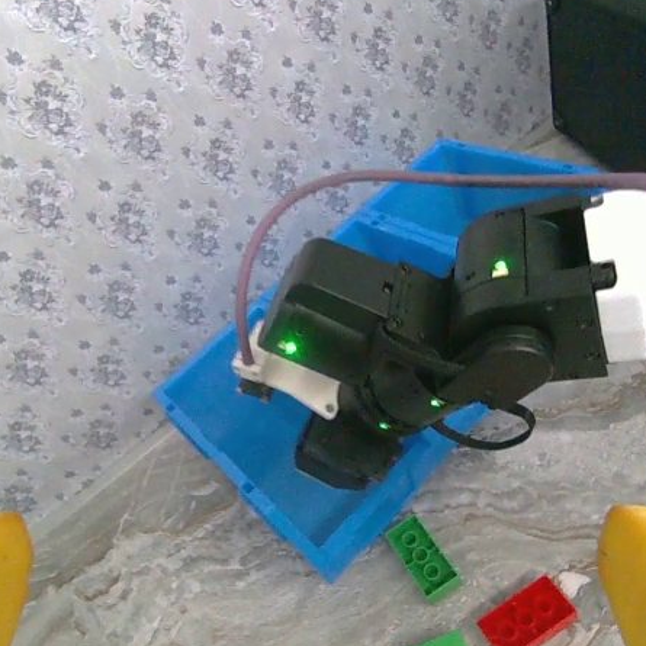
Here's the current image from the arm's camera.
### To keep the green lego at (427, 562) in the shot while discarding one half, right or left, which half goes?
left

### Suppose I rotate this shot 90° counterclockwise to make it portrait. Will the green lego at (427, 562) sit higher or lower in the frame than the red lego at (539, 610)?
lower

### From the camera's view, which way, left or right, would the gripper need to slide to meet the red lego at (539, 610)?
right

